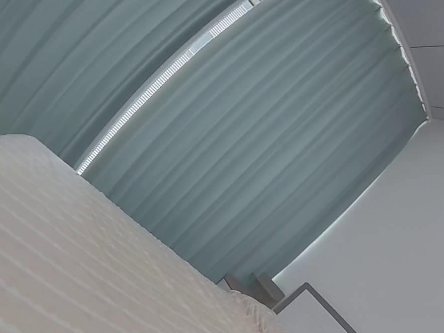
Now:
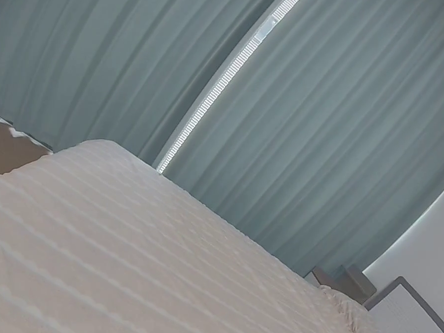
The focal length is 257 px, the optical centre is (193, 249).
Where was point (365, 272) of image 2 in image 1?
[275, 279]
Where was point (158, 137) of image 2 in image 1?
[80, 138]
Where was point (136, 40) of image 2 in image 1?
[72, 42]
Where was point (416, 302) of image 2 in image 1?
[322, 307]
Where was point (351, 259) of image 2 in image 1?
[261, 267]
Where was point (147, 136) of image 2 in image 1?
[70, 137]
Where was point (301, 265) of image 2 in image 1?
[214, 272]
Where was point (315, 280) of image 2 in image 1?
[226, 285]
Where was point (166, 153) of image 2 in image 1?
[87, 155]
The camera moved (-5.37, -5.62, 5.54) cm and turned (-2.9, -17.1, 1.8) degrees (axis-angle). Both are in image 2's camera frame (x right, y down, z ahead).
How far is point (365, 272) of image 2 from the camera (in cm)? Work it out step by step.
Match in image 1: (275, 279)
Lens distortion: too large to triangulate
Depth ≈ 182.0 cm
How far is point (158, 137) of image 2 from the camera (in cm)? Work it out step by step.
Match in image 1: (80, 138)
Lens distortion: too large to triangulate
Depth ≈ 144.8 cm
